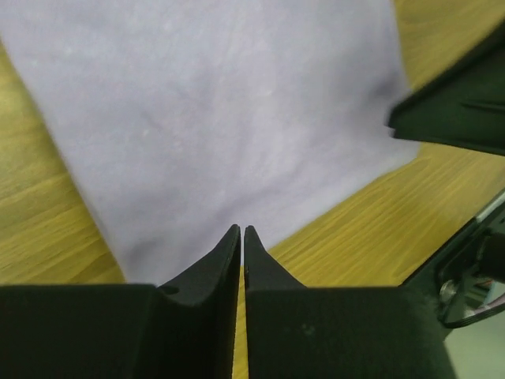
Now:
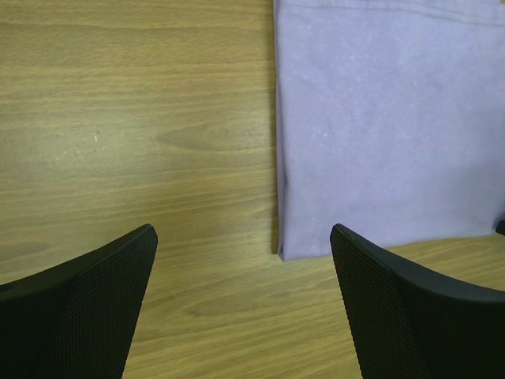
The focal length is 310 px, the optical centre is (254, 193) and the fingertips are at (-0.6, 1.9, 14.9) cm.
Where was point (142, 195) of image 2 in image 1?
out of view
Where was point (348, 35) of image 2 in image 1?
out of view
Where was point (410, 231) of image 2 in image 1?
[308, 213]
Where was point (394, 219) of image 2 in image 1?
[280, 205]
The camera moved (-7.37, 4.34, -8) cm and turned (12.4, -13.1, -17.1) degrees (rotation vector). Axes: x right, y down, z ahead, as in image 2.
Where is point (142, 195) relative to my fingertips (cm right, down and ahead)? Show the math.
In image 1: out of view, so can't triangulate
Depth ≈ 22.8 cm
Right of the camera = (x − centre x) × depth ÷ focal length = (142 − 254) × 22.8 ÷ 310 = -8.2 cm
Down from the camera = (y − centre y) × depth ÷ focal length = (195 − 193) × 22.8 ÷ 310 = 0.1 cm
From the fingertips = (right, down, depth) − fingertips = (-8.2, 0.1, 22.8) − (-0.6, 1.9, 14.9) = (-7.6, -1.8, 7.9) cm
Between the fingers? no
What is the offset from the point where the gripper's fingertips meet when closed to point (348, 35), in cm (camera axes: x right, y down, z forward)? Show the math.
In image 1: out of view, so can't triangulate
Depth ≈ 26.4 cm
Right of the camera ≈ 8.1 cm
Down from the camera ≈ -13.6 cm
From the fingertips = (right, down, depth) − fingertips = (8.1, -13.6, 26.4) − (-0.6, 1.9, 14.9) = (8.7, -15.5, 11.5) cm
Between the fingers? no
